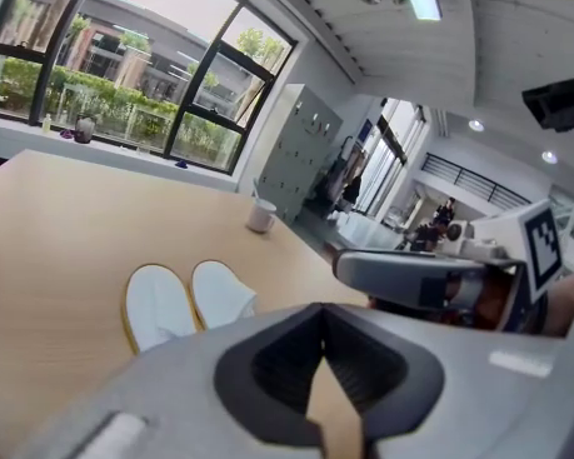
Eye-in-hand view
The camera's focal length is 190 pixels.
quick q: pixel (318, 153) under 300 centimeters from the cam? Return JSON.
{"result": true}
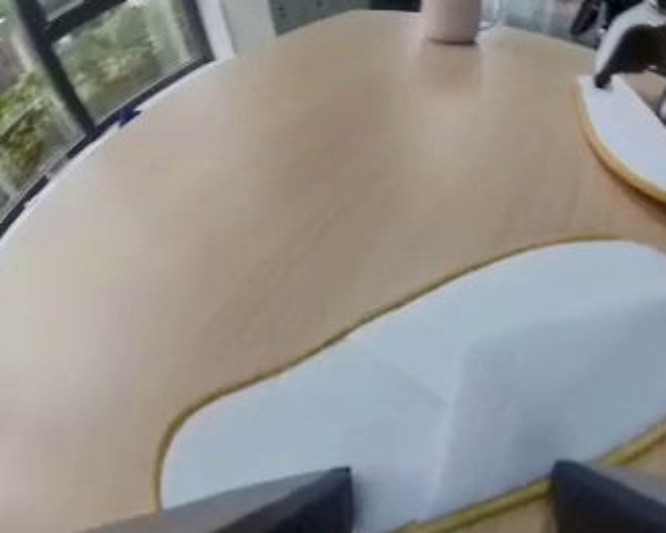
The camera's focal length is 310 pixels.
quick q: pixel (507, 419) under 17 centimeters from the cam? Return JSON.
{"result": true}
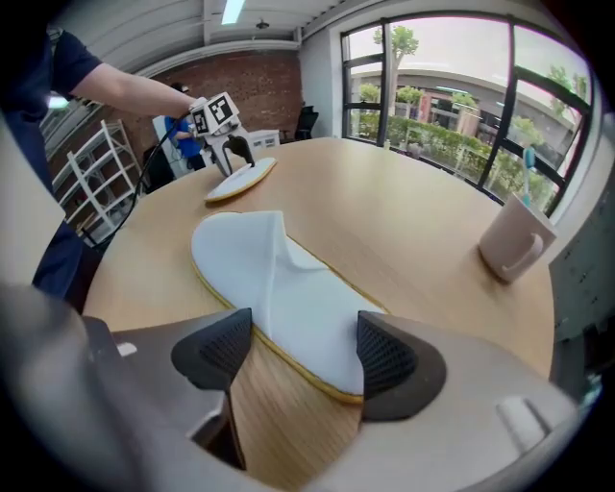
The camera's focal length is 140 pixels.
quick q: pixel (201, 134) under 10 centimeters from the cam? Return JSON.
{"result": false}
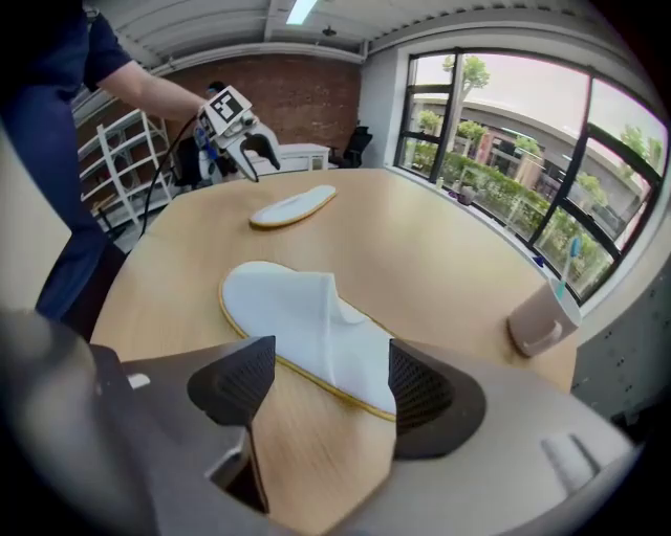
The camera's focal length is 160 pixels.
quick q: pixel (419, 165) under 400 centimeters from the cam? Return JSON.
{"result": true}
